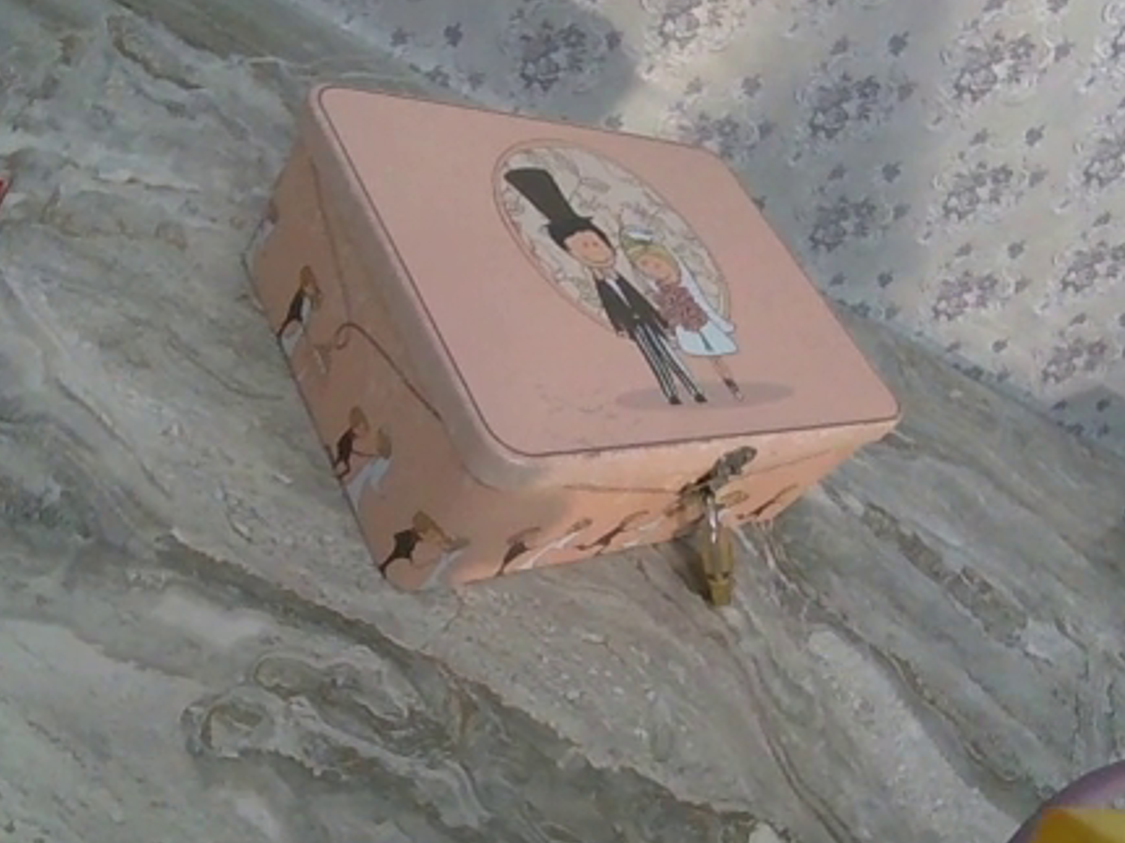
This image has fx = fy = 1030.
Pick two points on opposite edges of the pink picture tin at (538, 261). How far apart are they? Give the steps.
Physical span ≈ 19.6 cm
Opposite edges: (471, 107), (659, 538)
Span in the image = √((659 - 471)² + (538 - 107)²) = 470 px
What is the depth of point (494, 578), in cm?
40.3
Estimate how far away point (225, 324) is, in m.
0.409
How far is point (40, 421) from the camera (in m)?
0.342
